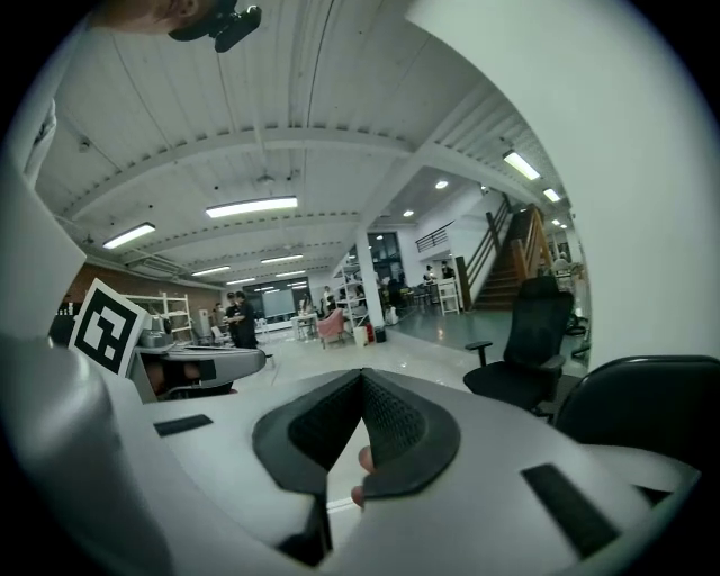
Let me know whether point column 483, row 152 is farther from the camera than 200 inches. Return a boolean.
False
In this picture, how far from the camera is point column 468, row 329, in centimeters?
241.5
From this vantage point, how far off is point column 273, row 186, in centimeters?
211.2
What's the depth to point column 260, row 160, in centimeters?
158.7
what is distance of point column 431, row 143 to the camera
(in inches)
61.8
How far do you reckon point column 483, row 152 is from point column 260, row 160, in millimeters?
3129
